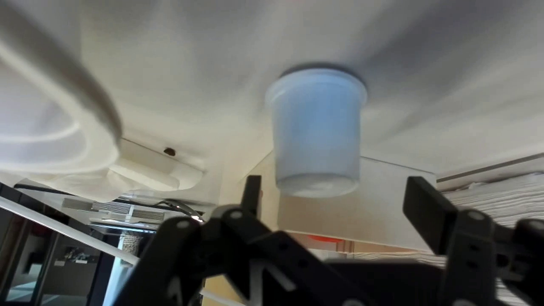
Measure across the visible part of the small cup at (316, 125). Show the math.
Physical span ≈ 6.3 cm
Endpoints: (316, 64), (316, 197)
Apparent span = 197 - 64 = 133 px
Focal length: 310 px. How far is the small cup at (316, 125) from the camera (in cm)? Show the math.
Depth = focal length × physical span / apparent span = 310 × 6.3 / 133 = 14.7 cm
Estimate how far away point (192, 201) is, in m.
0.494
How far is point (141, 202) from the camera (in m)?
0.513
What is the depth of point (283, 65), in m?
0.140
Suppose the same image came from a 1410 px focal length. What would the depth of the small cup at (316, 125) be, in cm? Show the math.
Depth = focal length × physical span / apparent span = 1410 × 6.3 / 133 = 66.8 cm
